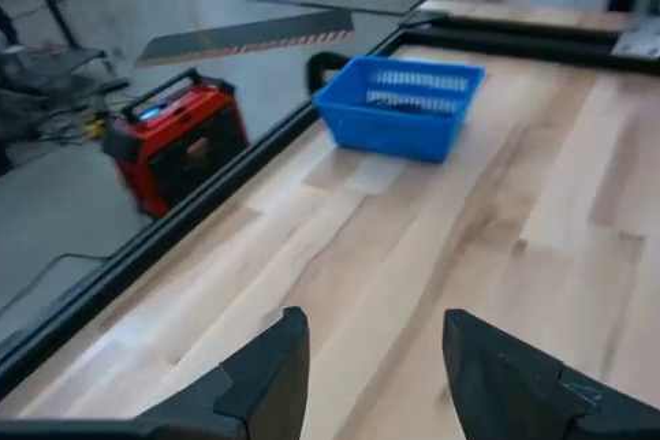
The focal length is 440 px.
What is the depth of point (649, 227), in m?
0.36
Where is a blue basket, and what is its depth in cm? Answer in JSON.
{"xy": [377, 97], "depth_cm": 53.2}
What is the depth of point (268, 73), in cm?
257.9
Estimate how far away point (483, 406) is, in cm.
8.3
